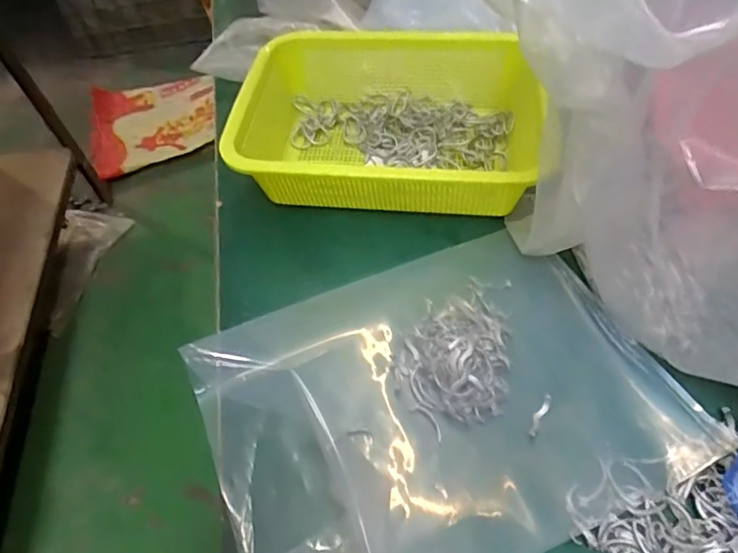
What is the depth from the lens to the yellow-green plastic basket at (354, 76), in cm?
47.9
